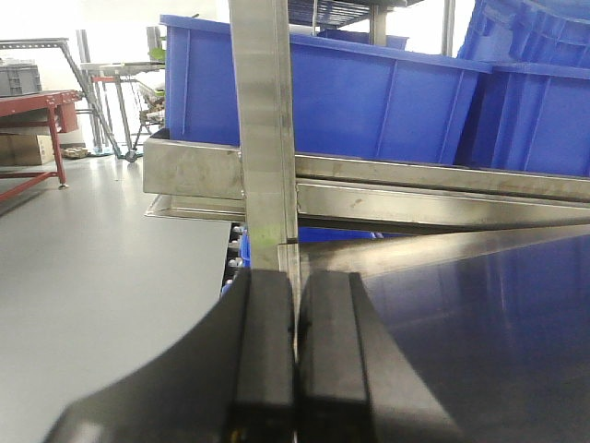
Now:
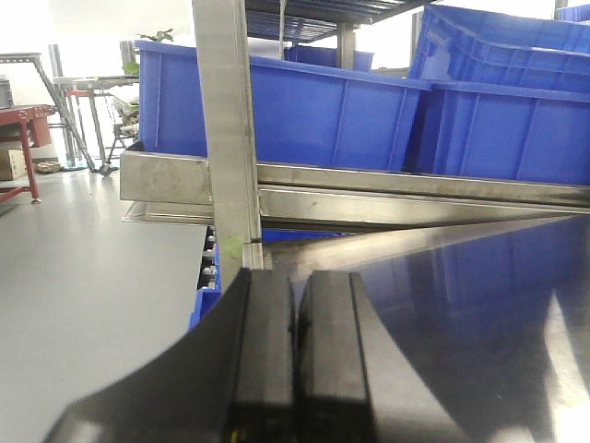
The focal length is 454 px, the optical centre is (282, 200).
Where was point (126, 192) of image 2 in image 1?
[150, 184]
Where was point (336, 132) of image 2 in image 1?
[382, 120]
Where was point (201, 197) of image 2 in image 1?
[231, 191]
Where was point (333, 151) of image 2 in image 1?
[377, 142]
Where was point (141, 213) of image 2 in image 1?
[166, 207]
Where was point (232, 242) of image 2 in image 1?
[266, 242]
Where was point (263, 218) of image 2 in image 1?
[300, 216]
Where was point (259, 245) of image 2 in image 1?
[295, 246]
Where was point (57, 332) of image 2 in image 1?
[81, 321]
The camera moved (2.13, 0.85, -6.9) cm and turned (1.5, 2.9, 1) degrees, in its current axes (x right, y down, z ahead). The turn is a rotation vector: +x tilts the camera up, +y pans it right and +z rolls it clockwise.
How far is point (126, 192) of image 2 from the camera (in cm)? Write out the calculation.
Same point in image 1: (150, 184)
Lens distortion: small
With the camera's turn undone = (150, 184) rotated by (-1.5, -2.9, -1) degrees = (125, 198)
Parallax in y = 198 - 192 = 6 px, too small to triangulate
Depth by eye ~ 63.2 cm
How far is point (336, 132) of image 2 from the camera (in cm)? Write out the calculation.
Same point in image 1: (382, 120)
Lens distortion: small
With the camera's turn undone = (382, 120) rotated by (-1.5, -2.9, -1) degrees = (356, 131)
Parallax in x = 356 - 336 = 20 px
Pixels from centre = 356 - 282 = 74 px
Depth = (focal length * move right - pixels from centre * move ahead) / parallax = (454 * 2.13 - 74 * (-6.9)) / 20 = (967.02 - (-510.6)) / 20 = 1477.62 / 20 = 73.9 cm
